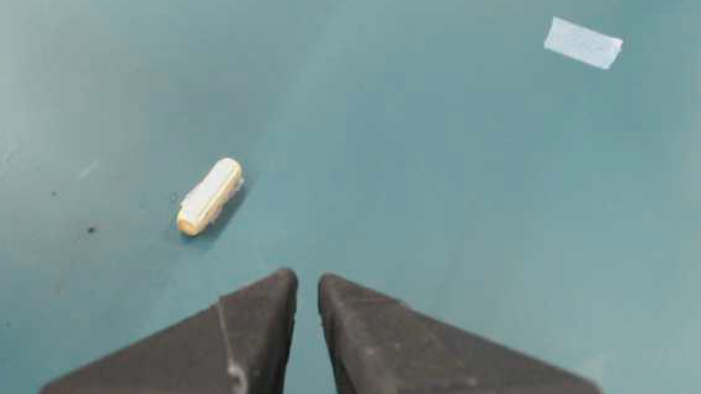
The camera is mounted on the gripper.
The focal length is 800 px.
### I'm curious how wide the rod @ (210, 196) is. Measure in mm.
approximately 10 mm

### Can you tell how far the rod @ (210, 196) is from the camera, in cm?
approximately 22.2 cm

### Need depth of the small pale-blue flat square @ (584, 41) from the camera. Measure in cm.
approximately 30.3 cm

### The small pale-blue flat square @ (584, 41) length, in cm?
approximately 2.8 cm

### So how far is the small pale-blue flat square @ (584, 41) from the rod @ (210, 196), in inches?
approximately 6.6 in

